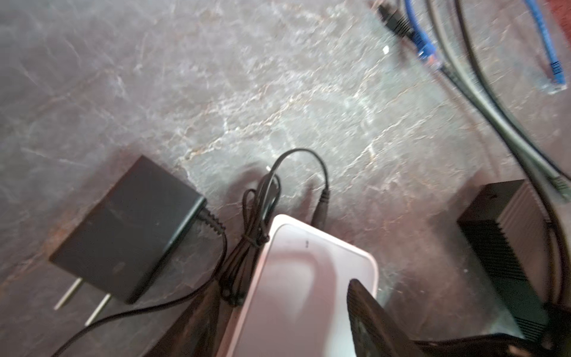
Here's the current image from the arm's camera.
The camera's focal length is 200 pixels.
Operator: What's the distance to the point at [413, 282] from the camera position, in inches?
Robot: around 6.0 inches
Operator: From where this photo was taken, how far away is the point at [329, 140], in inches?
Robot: around 6.1 inches
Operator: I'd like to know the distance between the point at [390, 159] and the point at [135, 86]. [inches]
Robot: around 7.5 inches
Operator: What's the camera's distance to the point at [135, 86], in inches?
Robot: around 4.7 inches
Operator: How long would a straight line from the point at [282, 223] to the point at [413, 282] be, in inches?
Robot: around 4.8 inches
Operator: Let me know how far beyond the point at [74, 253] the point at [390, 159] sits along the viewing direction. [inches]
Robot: around 3.7 inches
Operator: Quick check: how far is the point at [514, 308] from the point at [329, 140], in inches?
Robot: around 8.2 inches
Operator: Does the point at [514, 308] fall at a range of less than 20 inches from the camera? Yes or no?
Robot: yes
